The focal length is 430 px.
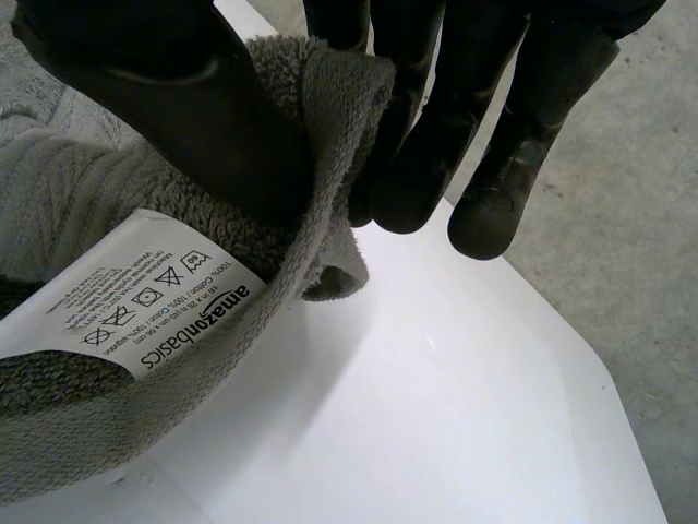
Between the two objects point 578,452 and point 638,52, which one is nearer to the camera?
point 578,452

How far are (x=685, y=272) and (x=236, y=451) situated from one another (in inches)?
24.15

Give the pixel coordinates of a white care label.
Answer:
[142, 296]

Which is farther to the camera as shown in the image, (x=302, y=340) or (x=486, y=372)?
(x=486, y=372)

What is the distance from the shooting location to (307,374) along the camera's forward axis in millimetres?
187

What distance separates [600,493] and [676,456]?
1.446 feet

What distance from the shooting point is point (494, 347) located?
343 millimetres

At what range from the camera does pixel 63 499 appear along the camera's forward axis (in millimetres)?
105

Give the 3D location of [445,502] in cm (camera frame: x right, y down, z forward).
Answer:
(4.5, 10.9, 19.1)

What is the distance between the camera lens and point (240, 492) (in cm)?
13.5

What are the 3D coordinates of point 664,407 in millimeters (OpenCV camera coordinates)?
(448, 209, 597)

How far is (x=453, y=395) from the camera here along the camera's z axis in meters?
0.252

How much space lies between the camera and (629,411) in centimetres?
61.4

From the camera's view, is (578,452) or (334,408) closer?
(334,408)

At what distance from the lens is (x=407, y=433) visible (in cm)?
20.4

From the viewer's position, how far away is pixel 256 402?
16.1cm

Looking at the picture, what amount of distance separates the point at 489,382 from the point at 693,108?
0.437 meters

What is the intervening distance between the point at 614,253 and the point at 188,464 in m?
0.592
